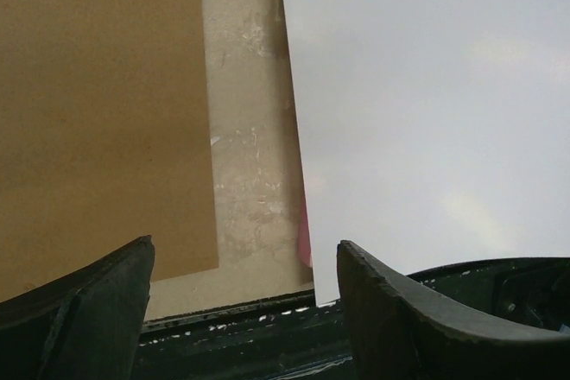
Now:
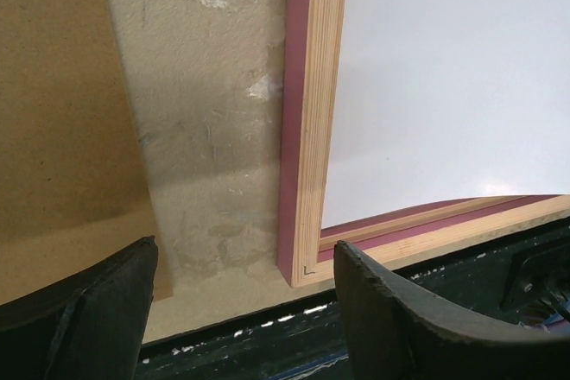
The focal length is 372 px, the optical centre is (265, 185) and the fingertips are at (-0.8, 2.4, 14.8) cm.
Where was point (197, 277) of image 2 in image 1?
[236, 255]
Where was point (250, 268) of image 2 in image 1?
[277, 253]
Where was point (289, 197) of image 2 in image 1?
[302, 196]
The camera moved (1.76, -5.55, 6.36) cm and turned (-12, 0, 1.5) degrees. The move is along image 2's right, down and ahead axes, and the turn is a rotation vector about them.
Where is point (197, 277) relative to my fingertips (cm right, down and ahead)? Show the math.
Same point in image 1: (236, 255)
Lens distortion: small
Without the rotation = (236, 255) rotated by (12, 0, -1.5) degrees = (237, 177)
Disparity in y = 177 − 277 = -100 px
Pixels from centre = 177 − 185 = -8 px
Depth = (focal length × move down − pixels from centre × move ahead) / disparity = (372 × (-5.55) − (-8) × 6.36) / (-100) = (-2064.6 − (-50.88)) / (-100) = -2013.72 / (-100) = 20.1 cm
Right of the camera = (x − centre x) × depth / focal length = (197 − 265) × 20.1 / 372 = -3.7 cm
Down from the camera = (y − centre y) × depth / focal length = (277 − 185) × 20.1 / 372 = 5.0 cm
From the fingertips = (right, down, depth) − fingertips = (-3.7, 5.0, 20.1) − (-0.8, 2.4, 14.8) = (-2.9, 2.6, 5.3) cm
Between the fingers? no
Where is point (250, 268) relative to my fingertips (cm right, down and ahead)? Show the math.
Same point in image 1: (277, 253)
Lens distortion: small
Without the rotation = (277, 253) rotated by (12, 0, -1.5) degrees = (278, 174)
Disparity in y = 174 − 268 = -94 px
Pixels from centre = 174 − 185 = -11 px
Depth = (focal length × move down − pixels from centre × move ahead) / disparity = (372 × (-5.55) − (-11) × 6.36) / (-94) = (-2064.6 − (-69.96)) / (-94) = -1994.64 / (-94) = 21.2 cm
Right of the camera = (x − centre x) × depth / focal length = (250 − 265) × 21.2 / 372 = -0.9 cm
Down from the camera = (y − centre y) × depth / focal length = (268 − 185) × 21.2 / 372 = 4.7 cm
From the fingertips = (right, down, depth) − fingertips = (-0.9, 4.7, 21.2) − (-0.8, 2.4, 14.8) = (-0.1, 2.3, 6.4) cm
Between the fingers? no
